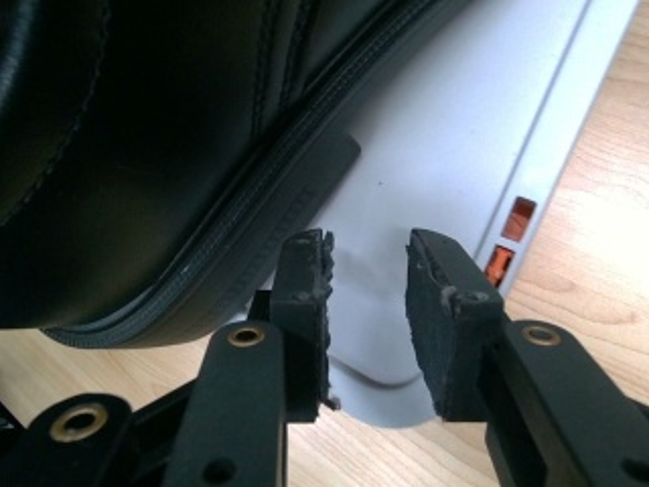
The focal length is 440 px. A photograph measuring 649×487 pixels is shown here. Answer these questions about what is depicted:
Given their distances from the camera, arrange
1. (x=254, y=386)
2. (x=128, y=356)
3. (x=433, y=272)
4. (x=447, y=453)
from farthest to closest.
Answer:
(x=128, y=356), (x=447, y=453), (x=433, y=272), (x=254, y=386)

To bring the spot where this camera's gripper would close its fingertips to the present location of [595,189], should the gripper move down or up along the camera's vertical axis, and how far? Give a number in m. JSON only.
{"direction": "up", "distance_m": 0.037}

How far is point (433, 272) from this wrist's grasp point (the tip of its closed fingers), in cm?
3.2

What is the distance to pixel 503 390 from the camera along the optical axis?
69mm

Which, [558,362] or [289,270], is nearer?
[558,362]

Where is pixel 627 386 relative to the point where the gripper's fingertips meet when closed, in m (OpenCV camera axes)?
(0.154, 0.071, 0.122)

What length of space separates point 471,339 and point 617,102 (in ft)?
0.783

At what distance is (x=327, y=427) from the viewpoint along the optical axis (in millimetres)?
304

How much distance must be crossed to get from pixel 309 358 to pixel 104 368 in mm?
380

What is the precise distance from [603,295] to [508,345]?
0.215m

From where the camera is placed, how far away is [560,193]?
25.2 cm

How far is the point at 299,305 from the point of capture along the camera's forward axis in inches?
2.91

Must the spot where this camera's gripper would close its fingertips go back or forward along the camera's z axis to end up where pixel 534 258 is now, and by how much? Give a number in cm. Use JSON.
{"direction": "forward", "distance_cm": 14.4}

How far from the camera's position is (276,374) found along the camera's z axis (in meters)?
0.062

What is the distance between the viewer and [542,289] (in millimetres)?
254

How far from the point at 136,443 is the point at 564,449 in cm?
5.5

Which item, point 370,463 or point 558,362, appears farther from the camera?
point 370,463

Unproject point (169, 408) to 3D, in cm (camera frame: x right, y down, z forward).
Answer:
(-2.4, 2.5, 6.8)

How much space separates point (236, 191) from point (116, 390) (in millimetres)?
356

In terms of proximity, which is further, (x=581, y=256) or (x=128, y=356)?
(x=128, y=356)

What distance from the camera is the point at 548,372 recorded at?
60 mm

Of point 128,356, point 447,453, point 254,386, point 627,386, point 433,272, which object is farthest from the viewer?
point 128,356

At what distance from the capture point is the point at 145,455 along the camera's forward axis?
6.5 centimetres

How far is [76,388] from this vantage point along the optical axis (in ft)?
1.333

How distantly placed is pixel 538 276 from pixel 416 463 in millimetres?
139

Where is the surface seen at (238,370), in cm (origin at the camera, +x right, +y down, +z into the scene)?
(-1.2, 1.8, 6.3)

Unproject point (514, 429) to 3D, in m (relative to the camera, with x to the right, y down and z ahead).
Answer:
(0.029, 0.028, 0.067)
